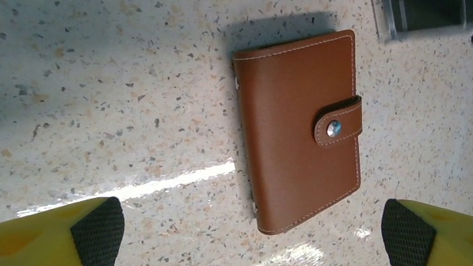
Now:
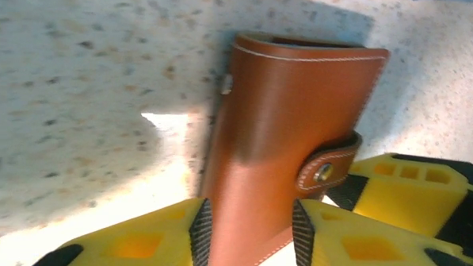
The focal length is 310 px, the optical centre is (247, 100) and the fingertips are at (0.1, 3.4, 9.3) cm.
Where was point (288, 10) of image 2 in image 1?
[295, 20]
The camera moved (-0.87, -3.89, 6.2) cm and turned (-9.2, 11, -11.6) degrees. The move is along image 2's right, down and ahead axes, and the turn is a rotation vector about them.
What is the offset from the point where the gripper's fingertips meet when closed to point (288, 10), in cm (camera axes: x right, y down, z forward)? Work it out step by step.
In image 1: (295, 20)
Lens distortion: small
Corrected for the turn = (295, 20) rotated by (9.2, -11, 11.6) degrees = (257, -28)
Shift in y = -28 - 10 = -38 px
Pixels from centre = -28 - 100 = -128 px
Depth = (focal length × move down - pixels from centre × move ahead) / shift = (310 × (-3.89) - (-128) × 6.2) / (-38) = (-1205.9 - (-793.6)) / (-38) = -412.3 / (-38) = 10.8 cm
Right of the camera = (x - centre x) × depth / focal length = (288 - 247) × 10.8 / 310 = 1.4 cm
Down from the camera = (y - centre y) × depth / focal length = (10 - 100) × 10.8 / 310 = -3.1 cm
From the fingertips = (right, down, depth) - fingertips = (1.4, -3.1, 10.8) - (0.1, 3.4, 9.3) = (1.3, -6.5, 1.5) cm
Would closing now pinch that exact spot? no
